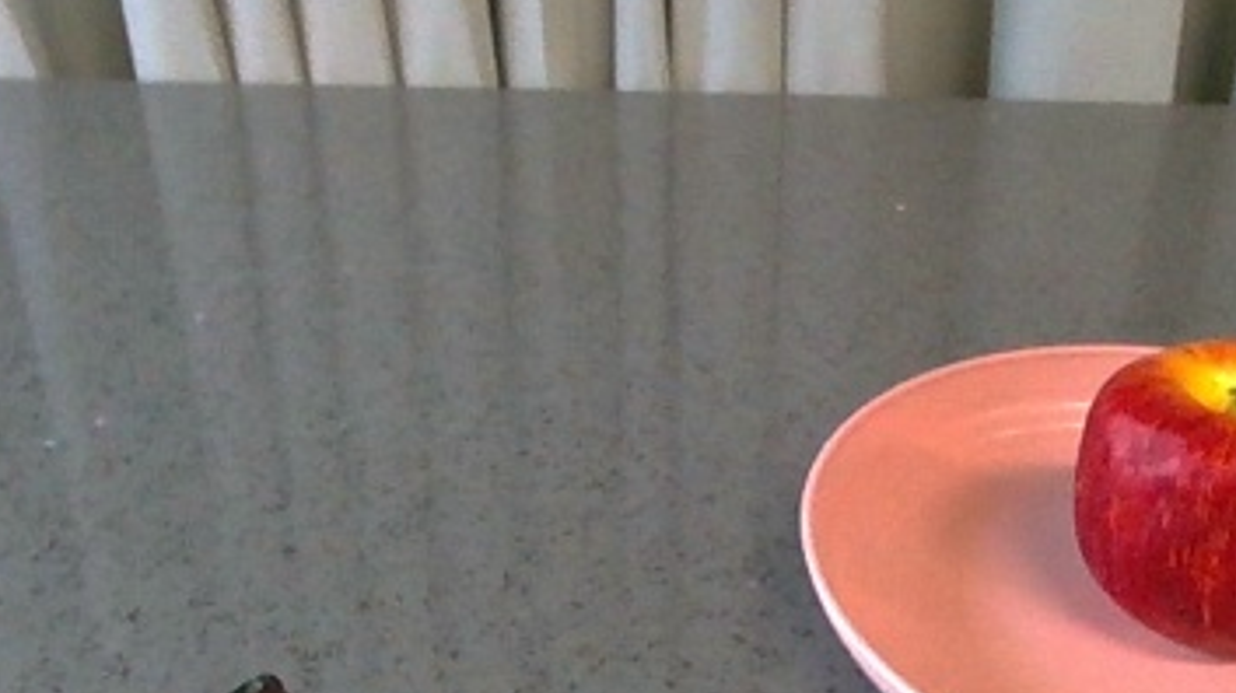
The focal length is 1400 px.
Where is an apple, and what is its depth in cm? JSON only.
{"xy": [1234, 453], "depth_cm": 30.4}
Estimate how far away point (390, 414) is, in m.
0.447
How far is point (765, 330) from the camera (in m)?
0.505
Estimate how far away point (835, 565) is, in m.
0.342
